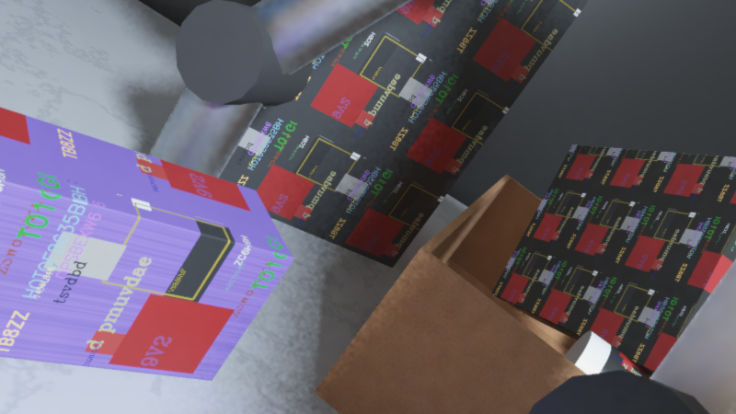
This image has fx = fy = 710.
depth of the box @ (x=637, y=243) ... 51.2 centimeters.
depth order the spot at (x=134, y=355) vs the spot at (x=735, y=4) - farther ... The spot at (x=735, y=4).
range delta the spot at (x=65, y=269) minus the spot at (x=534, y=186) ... -75.2 centimeters.
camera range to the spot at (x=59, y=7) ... 77.4 centimeters.
